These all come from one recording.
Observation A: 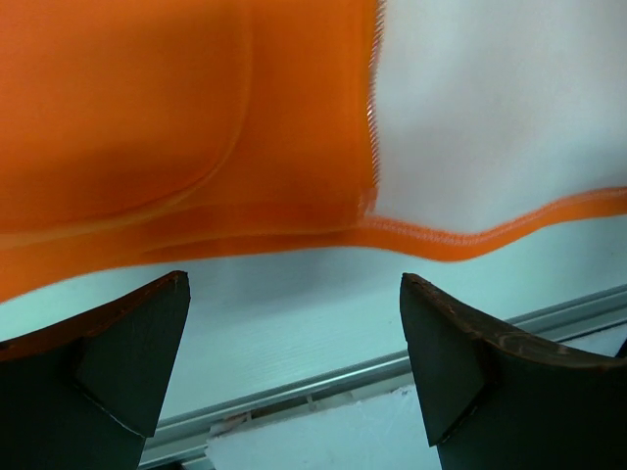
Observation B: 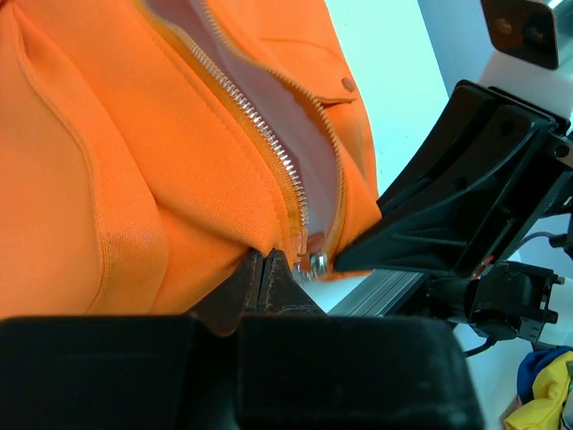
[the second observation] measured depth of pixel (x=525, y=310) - 37.4 centimetres.
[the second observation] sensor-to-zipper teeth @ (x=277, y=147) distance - 14.3 centimetres.
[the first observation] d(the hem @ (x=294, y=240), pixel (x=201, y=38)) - 10.3 centimetres.
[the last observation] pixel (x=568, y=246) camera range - 24.7 centimetres.
